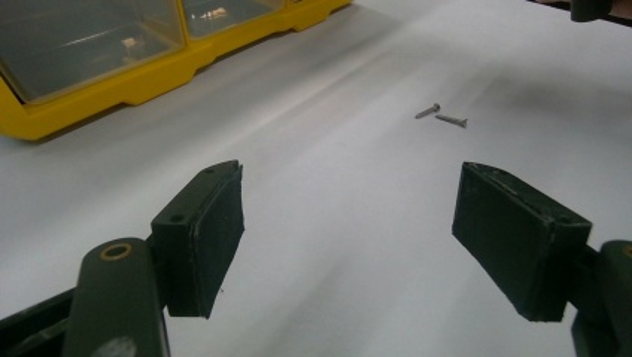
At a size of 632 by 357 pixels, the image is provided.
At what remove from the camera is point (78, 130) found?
0.735 ft

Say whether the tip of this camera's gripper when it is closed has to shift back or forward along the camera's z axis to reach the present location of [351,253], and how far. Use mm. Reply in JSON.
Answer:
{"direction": "forward", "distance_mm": 64}

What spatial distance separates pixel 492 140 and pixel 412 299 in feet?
0.510

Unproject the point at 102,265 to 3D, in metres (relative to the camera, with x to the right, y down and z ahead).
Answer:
(-0.040, 0.016, 0.061)

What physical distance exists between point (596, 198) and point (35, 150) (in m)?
0.374

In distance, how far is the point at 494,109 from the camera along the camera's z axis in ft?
0.916

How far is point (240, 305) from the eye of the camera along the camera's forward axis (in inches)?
6.00

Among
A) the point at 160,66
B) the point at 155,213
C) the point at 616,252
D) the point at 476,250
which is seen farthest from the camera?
the point at 160,66

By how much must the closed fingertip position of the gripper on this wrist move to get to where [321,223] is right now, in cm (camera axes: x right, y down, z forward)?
(-0.7, 2.4, 7.6)

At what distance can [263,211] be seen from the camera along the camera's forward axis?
0.623 ft

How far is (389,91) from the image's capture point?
0.287 m

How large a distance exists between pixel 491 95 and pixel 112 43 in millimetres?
308

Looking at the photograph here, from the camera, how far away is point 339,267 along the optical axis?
0.558 feet

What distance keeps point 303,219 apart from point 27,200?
157 mm

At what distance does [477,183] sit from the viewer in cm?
9.1

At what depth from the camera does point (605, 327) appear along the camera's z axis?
6.1cm

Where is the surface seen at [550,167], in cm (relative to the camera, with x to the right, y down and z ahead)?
(17.2, -0.8, 23.6)

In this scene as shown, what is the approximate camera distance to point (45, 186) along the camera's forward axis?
189 mm

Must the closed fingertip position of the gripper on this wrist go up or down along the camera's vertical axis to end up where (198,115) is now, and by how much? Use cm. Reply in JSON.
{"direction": "up", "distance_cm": 5.0}

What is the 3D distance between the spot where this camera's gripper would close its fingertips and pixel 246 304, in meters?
0.083

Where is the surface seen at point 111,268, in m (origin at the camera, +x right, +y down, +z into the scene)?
(-0.038, 0.017, 0.060)

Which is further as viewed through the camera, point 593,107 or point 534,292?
point 593,107

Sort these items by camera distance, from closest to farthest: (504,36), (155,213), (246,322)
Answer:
1. (246,322)
2. (155,213)
3. (504,36)

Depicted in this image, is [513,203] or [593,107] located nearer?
[513,203]

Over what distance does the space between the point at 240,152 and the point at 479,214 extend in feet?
0.544

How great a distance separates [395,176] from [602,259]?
156 mm

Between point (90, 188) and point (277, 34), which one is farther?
point (277, 34)
